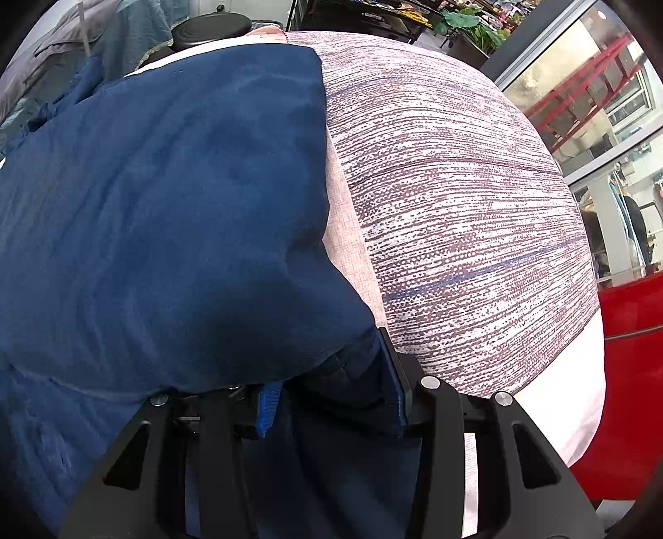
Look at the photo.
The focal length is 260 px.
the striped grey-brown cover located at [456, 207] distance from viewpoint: 134mm
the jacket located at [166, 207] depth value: 75mm
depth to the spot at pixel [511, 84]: 1027mm
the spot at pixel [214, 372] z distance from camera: 70mm
